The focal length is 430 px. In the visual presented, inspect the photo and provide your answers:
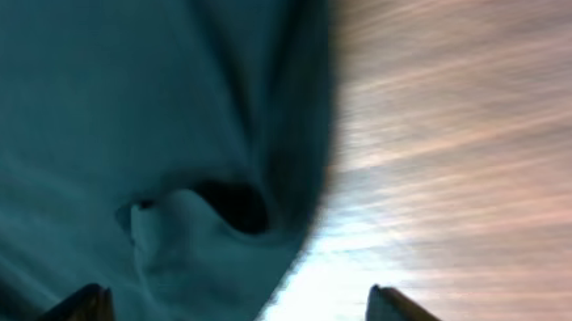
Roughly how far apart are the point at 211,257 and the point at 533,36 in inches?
6.31

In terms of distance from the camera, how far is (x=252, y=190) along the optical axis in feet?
0.61

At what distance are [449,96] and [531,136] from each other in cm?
2.6

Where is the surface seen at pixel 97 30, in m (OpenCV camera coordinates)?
(-0.087, -0.060, 0.187)

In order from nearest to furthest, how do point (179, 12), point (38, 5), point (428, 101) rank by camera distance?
point (428, 101) → point (179, 12) → point (38, 5)

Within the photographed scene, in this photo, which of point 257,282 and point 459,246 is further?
point 257,282

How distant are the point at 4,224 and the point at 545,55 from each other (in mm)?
311

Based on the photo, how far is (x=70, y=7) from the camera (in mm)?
189

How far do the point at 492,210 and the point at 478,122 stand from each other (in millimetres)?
31

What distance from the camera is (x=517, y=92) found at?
133 millimetres

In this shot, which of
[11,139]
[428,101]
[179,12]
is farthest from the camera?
[11,139]

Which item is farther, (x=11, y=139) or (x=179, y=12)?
(x=11, y=139)

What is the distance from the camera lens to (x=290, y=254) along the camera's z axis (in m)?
0.19

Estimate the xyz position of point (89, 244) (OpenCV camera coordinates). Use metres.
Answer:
(-0.119, 0.051, 0.248)

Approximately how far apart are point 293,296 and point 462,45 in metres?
0.13

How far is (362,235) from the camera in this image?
17.4 cm

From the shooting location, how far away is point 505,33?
0.420 ft

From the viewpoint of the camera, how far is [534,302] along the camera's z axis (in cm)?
15.6

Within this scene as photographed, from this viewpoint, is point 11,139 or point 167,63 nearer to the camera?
point 167,63

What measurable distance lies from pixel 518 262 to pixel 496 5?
0.09 metres

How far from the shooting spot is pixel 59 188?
0.24m

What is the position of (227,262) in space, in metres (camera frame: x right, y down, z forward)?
(-0.029, 0.051, 0.210)

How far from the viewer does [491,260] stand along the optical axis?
157 millimetres
